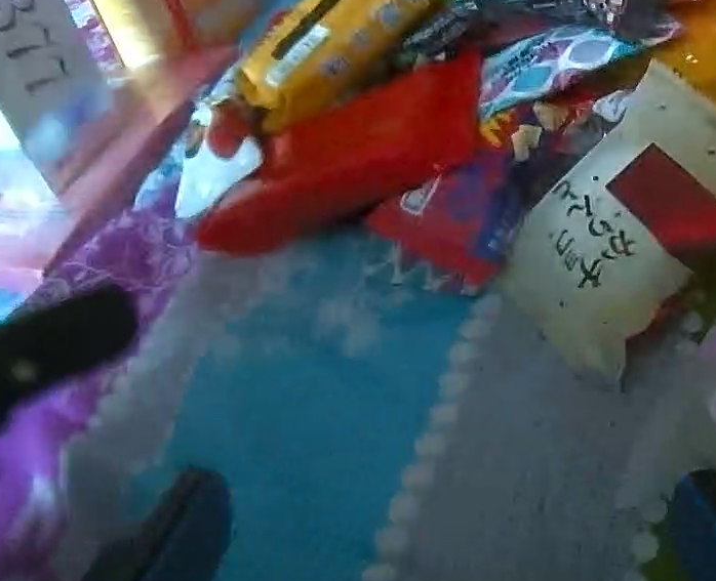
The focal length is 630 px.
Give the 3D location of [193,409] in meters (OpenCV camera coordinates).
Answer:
(-0.052, 0.036, 0.189)

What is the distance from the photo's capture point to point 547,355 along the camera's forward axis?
155mm

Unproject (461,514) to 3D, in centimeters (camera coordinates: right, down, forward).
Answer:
(2.3, 5.1, 13.5)

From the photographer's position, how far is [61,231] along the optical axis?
10.58 inches

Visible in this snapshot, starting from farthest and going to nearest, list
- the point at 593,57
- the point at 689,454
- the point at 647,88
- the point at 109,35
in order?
the point at 109,35 → the point at 593,57 → the point at 647,88 → the point at 689,454

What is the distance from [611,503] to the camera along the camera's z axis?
0.401 ft

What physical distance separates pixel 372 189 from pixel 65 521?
0.480 ft

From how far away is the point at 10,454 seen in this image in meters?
0.204

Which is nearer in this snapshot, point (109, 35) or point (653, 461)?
point (653, 461)

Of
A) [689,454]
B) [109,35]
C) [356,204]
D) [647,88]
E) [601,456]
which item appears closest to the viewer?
[689,454]

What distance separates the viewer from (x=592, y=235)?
14.0 cm

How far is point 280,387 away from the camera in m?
0.181

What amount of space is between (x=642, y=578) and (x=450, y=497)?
4.8 centimetres

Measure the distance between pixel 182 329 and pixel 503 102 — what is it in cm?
13.1

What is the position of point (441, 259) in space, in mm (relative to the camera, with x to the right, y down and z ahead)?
(24, -9, 178)

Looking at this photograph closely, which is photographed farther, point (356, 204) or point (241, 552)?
point (356, 204)

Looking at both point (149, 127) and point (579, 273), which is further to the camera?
point (149, 127)

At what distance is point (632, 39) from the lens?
0.162m

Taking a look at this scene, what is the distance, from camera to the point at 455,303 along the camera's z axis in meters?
0.178

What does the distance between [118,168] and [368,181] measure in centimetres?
15.5

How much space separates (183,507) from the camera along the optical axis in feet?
0.319

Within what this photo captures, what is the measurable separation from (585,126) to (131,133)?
0.231 metres
